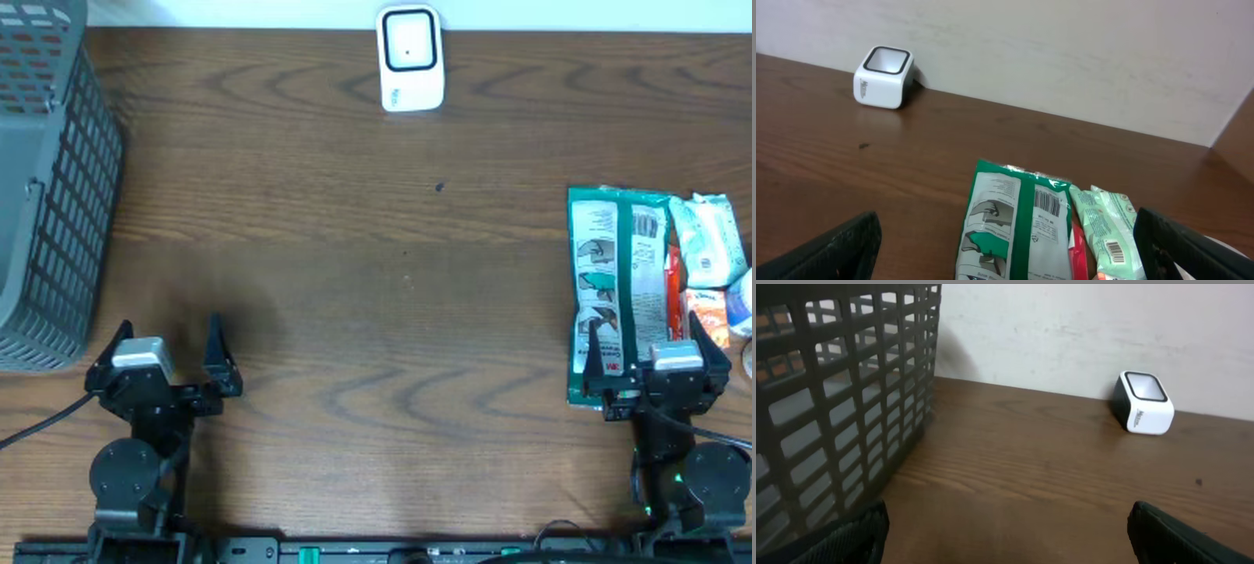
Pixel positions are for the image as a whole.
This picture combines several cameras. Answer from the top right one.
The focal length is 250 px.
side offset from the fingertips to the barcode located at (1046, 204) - 5.5 cm right
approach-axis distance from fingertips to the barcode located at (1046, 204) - 18.9 cm
